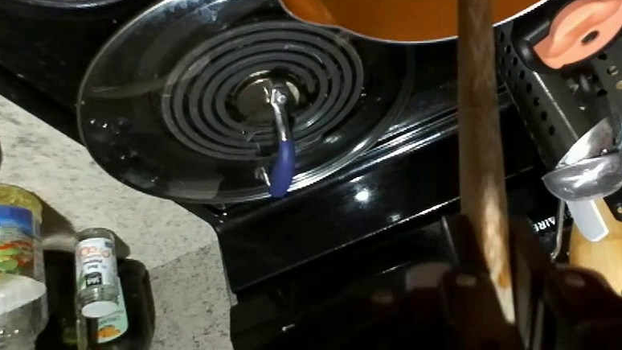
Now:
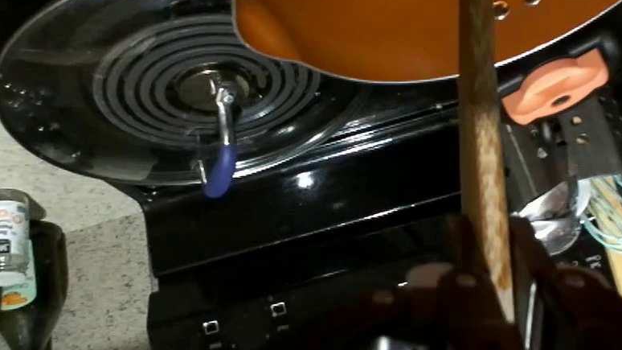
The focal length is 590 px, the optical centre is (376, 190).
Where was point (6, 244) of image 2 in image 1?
[97, 276]
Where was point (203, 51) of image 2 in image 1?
[255, 59]
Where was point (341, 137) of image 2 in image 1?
[388, 140]
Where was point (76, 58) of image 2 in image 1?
[145, 84]
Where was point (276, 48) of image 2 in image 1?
[315, 15]
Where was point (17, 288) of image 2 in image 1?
[111, 321]
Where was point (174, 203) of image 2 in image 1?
[244, 221]
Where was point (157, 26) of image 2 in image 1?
[213, 40]
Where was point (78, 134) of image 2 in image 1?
[154, 159]
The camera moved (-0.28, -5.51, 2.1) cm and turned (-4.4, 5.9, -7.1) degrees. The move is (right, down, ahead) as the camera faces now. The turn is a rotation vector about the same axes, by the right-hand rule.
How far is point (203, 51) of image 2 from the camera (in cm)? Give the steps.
Match in image 1: (255, 59)
Lens distortion: small
Without the rotation = (255, 59) rotated by (4.4, -5.9, 7.1) degrees = (208, -12)
Disparity in y = -12 - 51 = -63 px
Pixels from centre = -12 - 190 = -202 px
Depth = (focal length × move down - pixels from centre × move ahead) / disparity = (590 × (-5.51) - (-202) × 2.1) / (-63) = (-3250.9 - (-424.2)) / (-63) = -2826.7 / (-63) = 44.9 cm
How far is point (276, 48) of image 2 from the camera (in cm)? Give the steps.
Match in image 1: (315, 15)
Lens distortion: small
Without the rotation = (315, 15) rotated by (4.4, -5.9, 7.1) degrees = (276, -49)
Disparity in y = -49 - 48 = -97 px
Pixels from centre = -49 - 190 = -239 px
Depth = (focal length × move down - pixels from centre × move ahead) / disparity = (590 × (-5.51) - (-239) × 2.1) / (-97) = (-3250.9 - (-501.9)) / (-97) = -2749 / (-97) = 28.3 cm
